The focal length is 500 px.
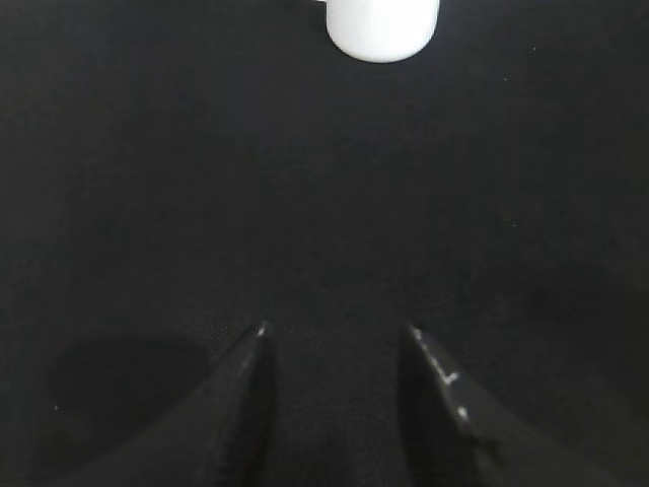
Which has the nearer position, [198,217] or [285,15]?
[198,217]

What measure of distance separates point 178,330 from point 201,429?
0.720 ft

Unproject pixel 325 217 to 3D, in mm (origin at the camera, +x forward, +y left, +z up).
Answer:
(321, 0, 6)

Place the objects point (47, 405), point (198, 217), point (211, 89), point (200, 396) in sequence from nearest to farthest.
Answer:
1. point (200, 396)
2. point (47, 405)
3. point (198, 217)
4. point (211, 89)

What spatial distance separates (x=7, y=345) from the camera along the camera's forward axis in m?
0.28

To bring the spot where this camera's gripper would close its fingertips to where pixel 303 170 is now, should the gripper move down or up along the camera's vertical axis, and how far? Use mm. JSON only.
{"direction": "up", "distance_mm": 70}

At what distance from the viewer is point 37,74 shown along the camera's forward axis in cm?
39.1

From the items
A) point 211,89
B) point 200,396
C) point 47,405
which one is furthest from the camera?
point 211,89

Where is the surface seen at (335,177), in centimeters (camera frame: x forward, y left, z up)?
(33.8, -0.7, 3.3)

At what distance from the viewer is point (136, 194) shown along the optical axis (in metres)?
0.33

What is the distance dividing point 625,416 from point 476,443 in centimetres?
23.8

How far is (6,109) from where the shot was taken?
1.221 ft

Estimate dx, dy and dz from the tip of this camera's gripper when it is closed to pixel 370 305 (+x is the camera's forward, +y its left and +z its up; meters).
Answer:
(0.168, -0.024, -0.014)

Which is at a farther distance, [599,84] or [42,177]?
[599,84]

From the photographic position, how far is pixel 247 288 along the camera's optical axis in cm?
29.5

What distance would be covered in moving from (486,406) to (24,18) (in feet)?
1.61

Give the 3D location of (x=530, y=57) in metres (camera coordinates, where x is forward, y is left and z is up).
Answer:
(0.400, -0.164, 0.134)

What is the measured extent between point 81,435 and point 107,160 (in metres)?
0.18

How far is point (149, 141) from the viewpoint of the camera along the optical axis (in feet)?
1.17

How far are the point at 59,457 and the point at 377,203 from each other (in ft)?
0.74

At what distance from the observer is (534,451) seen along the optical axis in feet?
0.22

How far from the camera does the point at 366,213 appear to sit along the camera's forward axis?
32.2cm

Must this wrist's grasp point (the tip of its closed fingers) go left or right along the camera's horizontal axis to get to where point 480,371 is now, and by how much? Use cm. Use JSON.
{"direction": "right", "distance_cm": 8.1}

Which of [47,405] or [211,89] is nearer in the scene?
[47,405]

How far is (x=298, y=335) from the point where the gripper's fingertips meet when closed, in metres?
0.16

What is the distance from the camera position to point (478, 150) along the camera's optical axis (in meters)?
0.35

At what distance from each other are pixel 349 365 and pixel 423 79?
23.0cm
